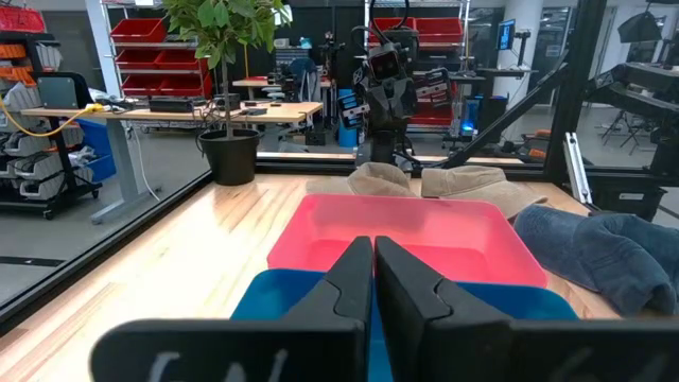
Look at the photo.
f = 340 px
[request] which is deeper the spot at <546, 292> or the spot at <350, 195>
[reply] The spot at <350, 195>.
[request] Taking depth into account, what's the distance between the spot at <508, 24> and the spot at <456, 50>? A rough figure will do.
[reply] ~2 ft.
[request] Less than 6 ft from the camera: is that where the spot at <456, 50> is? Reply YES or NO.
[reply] NO.
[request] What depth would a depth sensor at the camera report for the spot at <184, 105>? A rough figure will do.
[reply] ~7 ft.
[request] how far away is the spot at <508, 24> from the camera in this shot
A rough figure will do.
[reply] ~13 ft.
